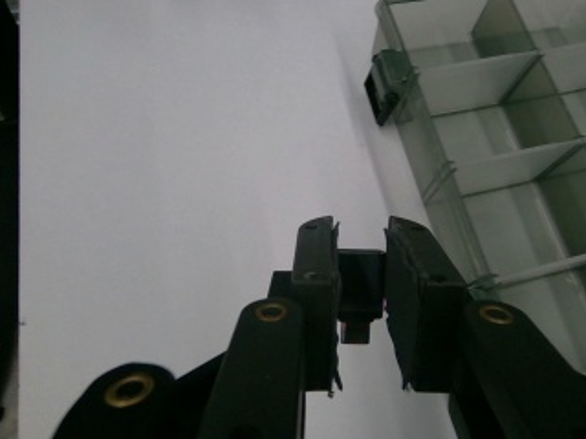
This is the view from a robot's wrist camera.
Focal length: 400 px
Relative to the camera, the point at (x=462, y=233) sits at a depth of 0.156 m.
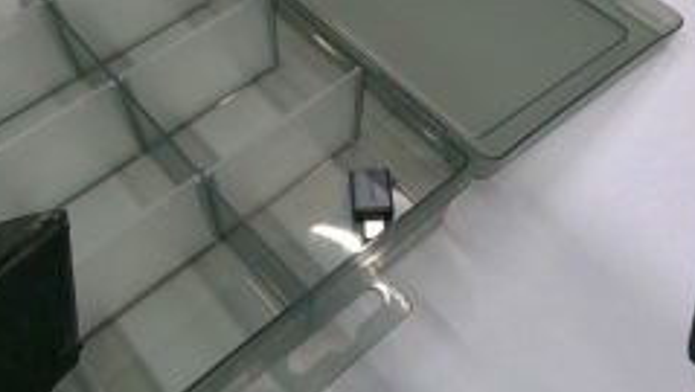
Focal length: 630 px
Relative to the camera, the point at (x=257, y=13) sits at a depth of 0.226 m.
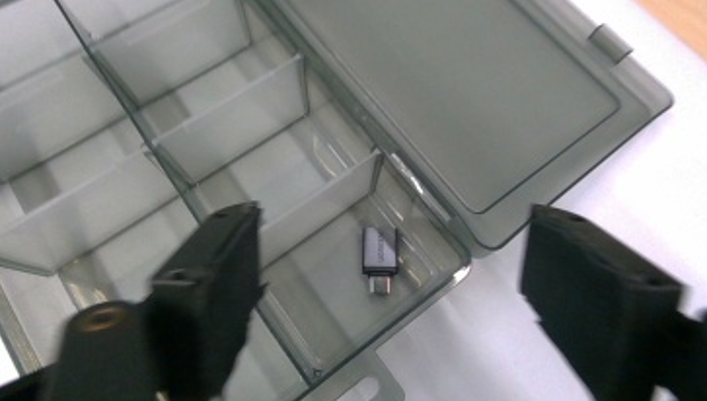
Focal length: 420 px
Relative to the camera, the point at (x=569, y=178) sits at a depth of 0.189 m.
